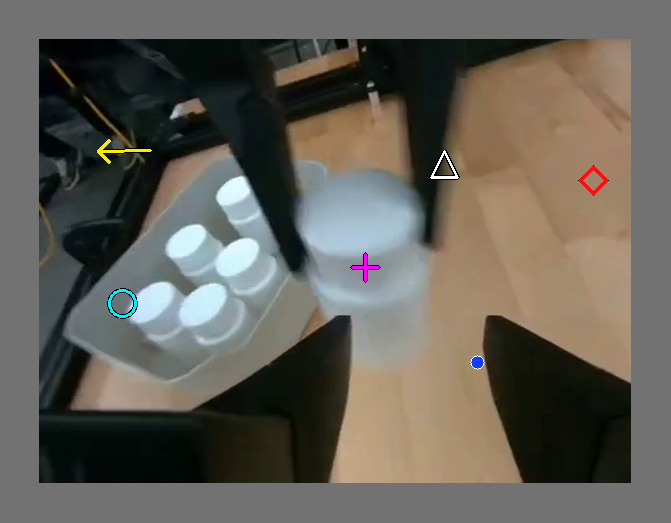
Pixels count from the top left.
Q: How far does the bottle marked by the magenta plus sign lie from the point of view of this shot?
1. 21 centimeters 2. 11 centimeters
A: 2. 11 centimeters
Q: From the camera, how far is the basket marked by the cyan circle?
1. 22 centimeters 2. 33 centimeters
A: 2. 33 centimeters
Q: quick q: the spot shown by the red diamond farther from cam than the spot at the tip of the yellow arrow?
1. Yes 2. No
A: 2. No
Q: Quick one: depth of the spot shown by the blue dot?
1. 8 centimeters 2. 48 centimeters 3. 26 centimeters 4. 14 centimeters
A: 3. 26 centimeters
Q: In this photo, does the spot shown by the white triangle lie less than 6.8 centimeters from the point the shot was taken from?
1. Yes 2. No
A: 2. No
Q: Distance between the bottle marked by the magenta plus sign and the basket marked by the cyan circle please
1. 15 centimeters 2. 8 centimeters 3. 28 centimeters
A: 3. 28 centimeters
